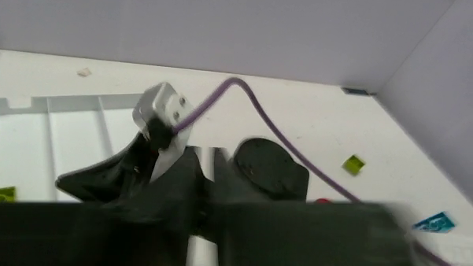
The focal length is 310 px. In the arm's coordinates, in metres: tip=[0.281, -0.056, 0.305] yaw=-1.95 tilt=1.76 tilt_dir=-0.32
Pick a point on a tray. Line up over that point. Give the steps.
Tray: pixel (48, 105)
Spot straight below the gripper: below the image
Gap right in the image ≈ -0.198 m
Gap up in the image ≈ 0.296 m
Image right, in the arm's axes = (cos(yaw), sin(yaw)) = (cos(-1.95), sin(-1.95)) = (-0.370, -0.929)
Image up, in the arm's axes = (-sin(yaw), cos(yaw)) = (0.929, -0.370)
Move = gap right · image right + gap up · image up = -0.198 · (-0.370, -0.929) + 0.296 · (0.929, -0.370) = (0.348, 0.074) m
Target = tip + move = (0.281, -0.056) + (0.348, 0.074) = (0.629, 0.018) m
Distance to move = √(0.348² + 0.074²) = 0.356 m
Lined up before moving (within 0.02 m)? 0.356 ≥ 0.02, so no
